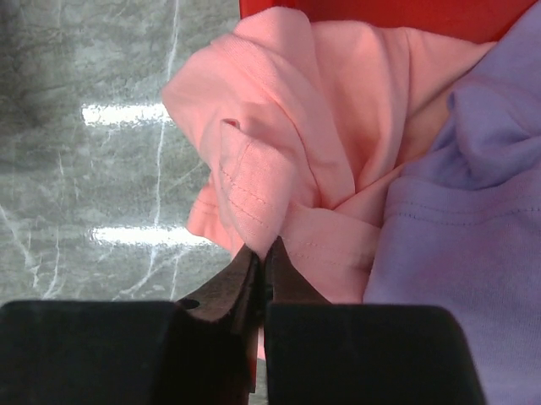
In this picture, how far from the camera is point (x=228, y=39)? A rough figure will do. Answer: Close to 5 inches.
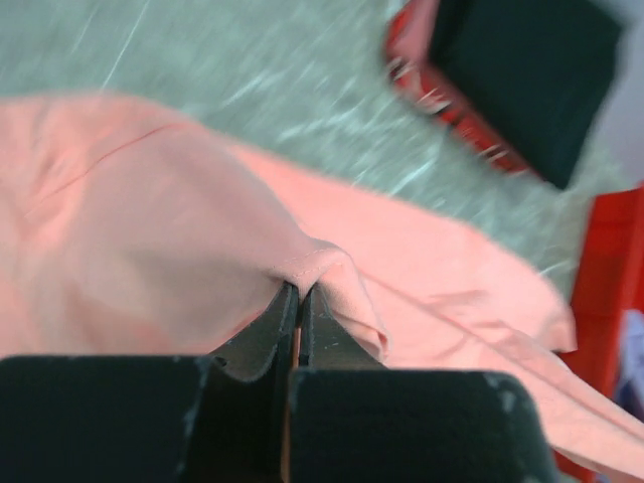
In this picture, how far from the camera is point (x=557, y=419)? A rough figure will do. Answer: Close to 14 inches.
